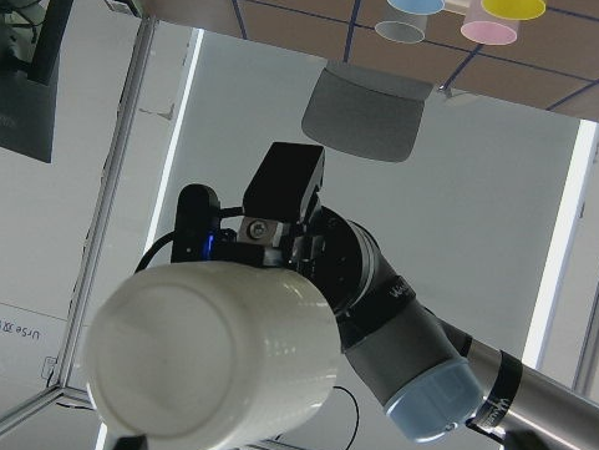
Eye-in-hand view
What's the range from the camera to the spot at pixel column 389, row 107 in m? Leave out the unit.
2.09

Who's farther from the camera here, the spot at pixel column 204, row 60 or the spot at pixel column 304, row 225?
spot at pixel column 204, row 60

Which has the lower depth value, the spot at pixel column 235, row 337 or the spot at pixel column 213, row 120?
spot at pixel column 235, row 337

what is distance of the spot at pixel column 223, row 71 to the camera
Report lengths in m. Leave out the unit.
2.50

